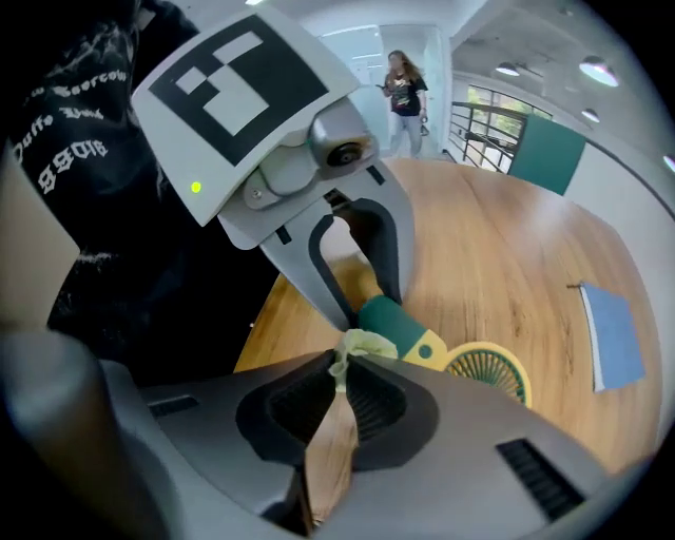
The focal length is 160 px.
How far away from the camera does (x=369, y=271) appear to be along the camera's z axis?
7.06 inches

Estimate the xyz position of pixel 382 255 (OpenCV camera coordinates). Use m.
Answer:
(0.036, -0.015, 0.135)

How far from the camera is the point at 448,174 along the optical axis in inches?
10.84

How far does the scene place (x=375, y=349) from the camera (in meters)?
0.099

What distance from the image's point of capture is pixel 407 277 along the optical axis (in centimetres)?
13.3

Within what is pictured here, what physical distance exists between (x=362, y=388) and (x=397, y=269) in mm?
93

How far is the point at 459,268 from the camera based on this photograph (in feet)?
0.511

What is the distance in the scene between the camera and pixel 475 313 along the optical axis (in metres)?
0.126

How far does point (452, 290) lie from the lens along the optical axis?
14.4 centimetres

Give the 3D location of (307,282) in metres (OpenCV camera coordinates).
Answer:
(-0.025, 0.007, 0.117)

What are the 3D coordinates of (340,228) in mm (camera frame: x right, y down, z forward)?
(-1, -67, 232)

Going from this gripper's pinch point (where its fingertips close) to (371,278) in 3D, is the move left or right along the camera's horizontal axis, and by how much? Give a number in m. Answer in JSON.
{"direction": "right", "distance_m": 0.041}

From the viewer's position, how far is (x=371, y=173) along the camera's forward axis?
110 millimetres

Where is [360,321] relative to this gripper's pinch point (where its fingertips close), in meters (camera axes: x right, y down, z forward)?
(0.024, -0.012, 0.027)

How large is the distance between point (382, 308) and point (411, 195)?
8.68 inches

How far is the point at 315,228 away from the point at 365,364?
0.296 feet

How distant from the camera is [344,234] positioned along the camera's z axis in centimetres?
22.2

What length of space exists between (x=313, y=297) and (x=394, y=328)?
0.064m

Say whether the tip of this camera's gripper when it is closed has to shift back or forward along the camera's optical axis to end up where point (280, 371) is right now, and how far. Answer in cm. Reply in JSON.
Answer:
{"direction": "back", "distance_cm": 5.1}

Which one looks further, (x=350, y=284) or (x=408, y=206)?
(x=350, y=284)

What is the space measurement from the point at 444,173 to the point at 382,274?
1.056 feet

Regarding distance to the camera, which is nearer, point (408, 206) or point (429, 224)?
point (408, 206)

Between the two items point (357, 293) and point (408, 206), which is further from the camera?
point (357, 293)

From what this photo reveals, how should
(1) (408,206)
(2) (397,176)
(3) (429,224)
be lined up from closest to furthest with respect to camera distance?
(1) (408,206), (3) (429,224), (2) (397,176)

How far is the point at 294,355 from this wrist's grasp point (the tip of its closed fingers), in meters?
0.059

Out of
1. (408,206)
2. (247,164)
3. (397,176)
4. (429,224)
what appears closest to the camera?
(247,164)

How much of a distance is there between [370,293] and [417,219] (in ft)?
0.440
